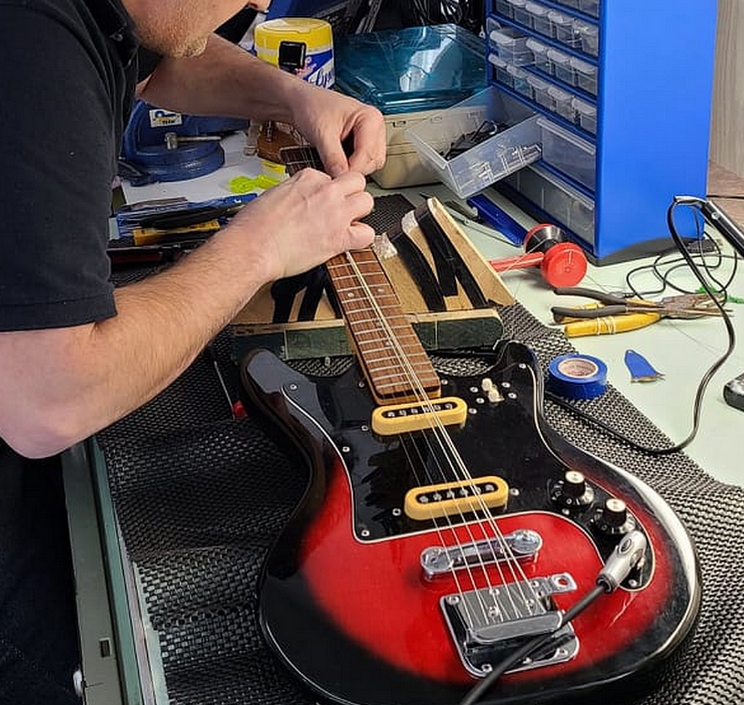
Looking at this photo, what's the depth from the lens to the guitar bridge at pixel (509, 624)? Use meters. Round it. Looks like 1.3 metres.
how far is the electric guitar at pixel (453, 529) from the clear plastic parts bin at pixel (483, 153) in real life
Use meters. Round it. Just about 0.8 metres.
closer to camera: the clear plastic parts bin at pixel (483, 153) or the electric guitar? Going with the electric guitar.
